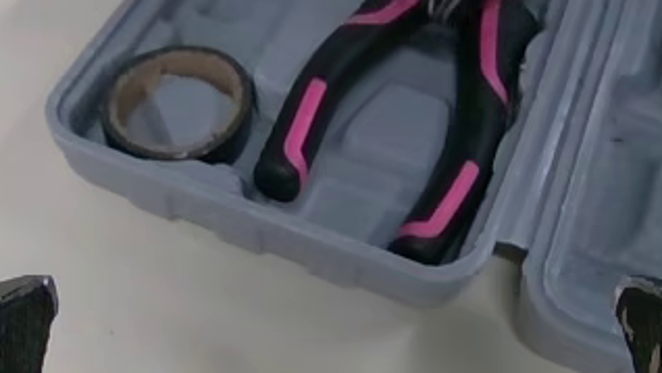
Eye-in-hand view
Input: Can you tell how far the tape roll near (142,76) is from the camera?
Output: approximately 9.5 inches
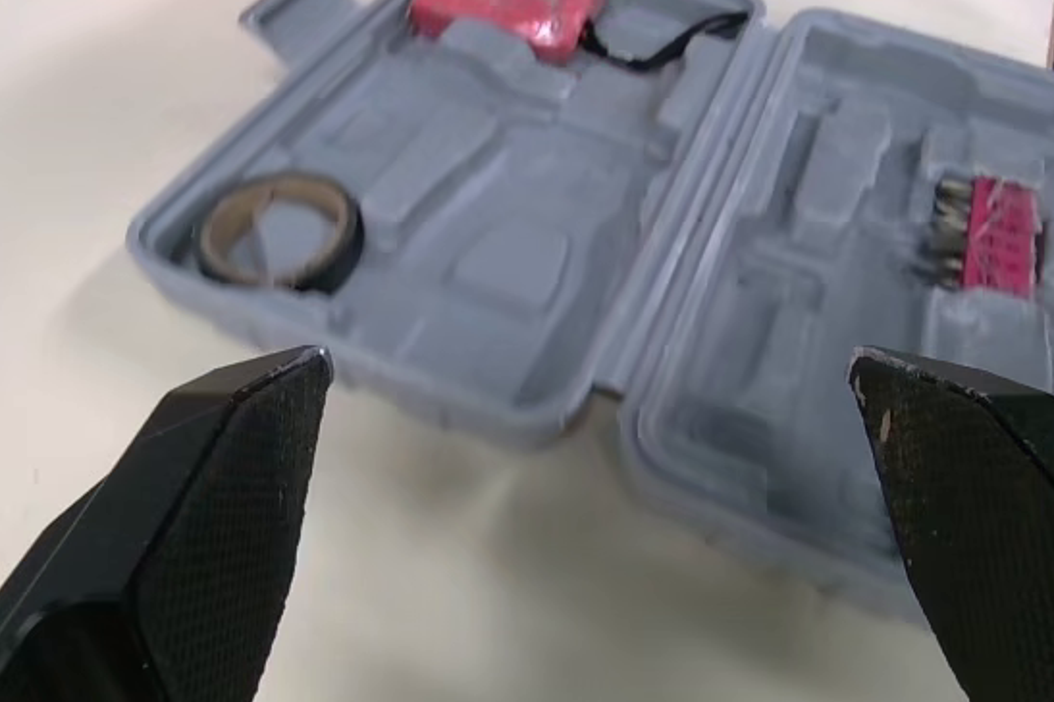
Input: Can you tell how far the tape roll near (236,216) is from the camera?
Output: approximately 8.2 inches
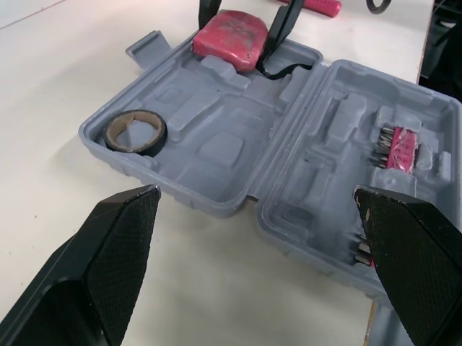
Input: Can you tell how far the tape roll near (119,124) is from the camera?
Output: approximately 8.2 inches
